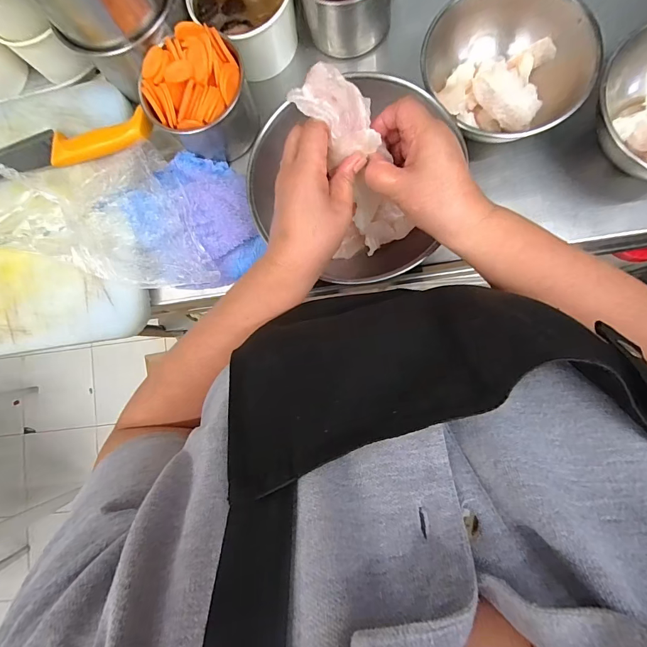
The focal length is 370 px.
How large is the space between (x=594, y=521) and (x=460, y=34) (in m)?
0.459

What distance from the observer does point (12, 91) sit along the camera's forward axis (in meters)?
0.533

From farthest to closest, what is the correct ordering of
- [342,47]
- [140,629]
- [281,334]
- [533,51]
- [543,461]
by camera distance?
[342,47], [533,51], [281,334], [543,461], [140,629]

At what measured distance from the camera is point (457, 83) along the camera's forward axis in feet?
1.345

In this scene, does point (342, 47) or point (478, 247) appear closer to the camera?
point (478, 247)

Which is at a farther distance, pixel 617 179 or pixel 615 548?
pixel 617 179

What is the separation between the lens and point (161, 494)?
0.176 meters

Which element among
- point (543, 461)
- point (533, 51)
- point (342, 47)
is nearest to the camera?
point (543, 461)

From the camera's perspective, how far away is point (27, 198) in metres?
0.485

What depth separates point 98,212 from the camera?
1.491ft

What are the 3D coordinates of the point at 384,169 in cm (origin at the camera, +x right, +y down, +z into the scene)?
(5.0, -12.6, 30.2)

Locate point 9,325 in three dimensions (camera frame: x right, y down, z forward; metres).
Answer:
(-0.412, 0.003, 0.483)

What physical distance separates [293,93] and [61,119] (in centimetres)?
40.9

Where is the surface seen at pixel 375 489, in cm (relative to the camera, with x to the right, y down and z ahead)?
(2.2, 6.9, 15.4)

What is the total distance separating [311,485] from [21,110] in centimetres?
65.0

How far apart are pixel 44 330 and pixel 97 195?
188 mm

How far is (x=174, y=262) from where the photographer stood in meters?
0.434

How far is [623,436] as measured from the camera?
151 mm

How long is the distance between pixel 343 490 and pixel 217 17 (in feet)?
1.696

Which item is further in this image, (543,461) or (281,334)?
(281,334)

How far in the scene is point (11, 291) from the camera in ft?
1.614

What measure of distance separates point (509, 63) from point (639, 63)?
0.122 metres

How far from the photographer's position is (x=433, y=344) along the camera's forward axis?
0.200m
